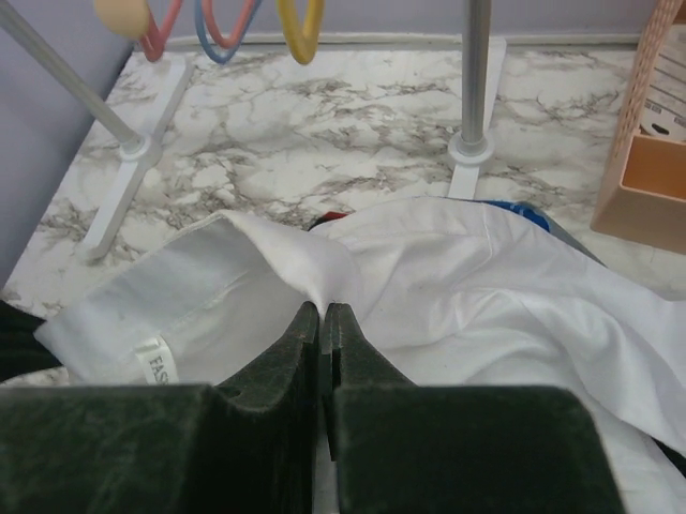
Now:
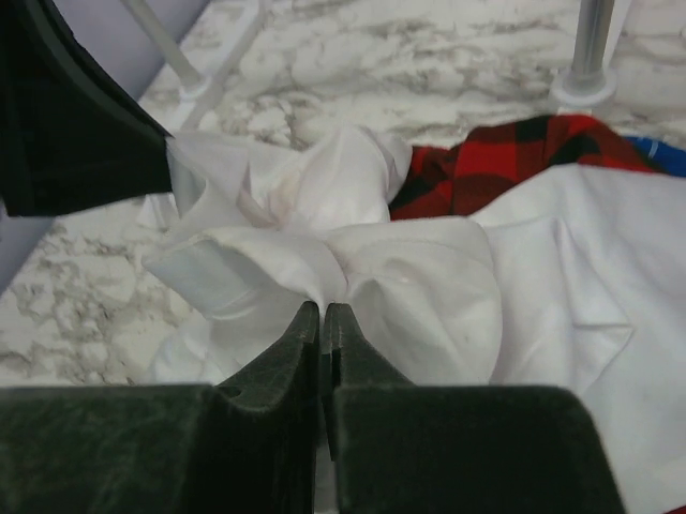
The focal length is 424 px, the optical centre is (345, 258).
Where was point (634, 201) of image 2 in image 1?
[503, 270]
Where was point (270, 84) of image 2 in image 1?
[207, 140]
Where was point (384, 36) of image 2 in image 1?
[307, 95]
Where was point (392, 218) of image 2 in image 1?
hidden
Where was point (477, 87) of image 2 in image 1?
[391, 143]
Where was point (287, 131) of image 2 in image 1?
[231, 187]
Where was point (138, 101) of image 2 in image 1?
[74, 159]
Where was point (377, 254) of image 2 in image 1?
hidden
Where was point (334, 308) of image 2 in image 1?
on the gripper
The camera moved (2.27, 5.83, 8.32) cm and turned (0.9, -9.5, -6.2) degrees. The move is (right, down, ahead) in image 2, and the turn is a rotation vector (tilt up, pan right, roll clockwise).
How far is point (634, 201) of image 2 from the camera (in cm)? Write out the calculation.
Match in image 1: (503, 270)
Lens distortion: small
Without the rotation = (503, 270) rotated by (-0.9, 9.5, 6.2) degrees = (586, 300)
Parallax in y = 300 - 201 = 99 px
Pixels from centre = 300 - 258 = 42 px
Depth = (focal length * move down - pixels from centre * move ahead) / parallax = (424 * 5.83 - 42 * 8.32) / 99 = (2471.92 - 349.44) / 99 = 2122.48 / 99 = 21.4 cm
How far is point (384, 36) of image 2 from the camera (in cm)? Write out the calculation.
Match in image 1: (307, 95)
Lens distortion: small
Without the rotation = (307, 95) rotated by (-0.9, 9.5, 6.2) degrees = (395, 103)
Parallax in y = 103 - 36 = 67 px
Pixels from centre = 103 - 258 = -155 px
Depth = (focal length * move down - pixels from centre * move ahead) / parallax = (424 * 5.83 - (-155) * 8.32) / 67 = (2471.92 - (-1289.6)) / 67 = 3761.52 / 67 = 56.1 cm
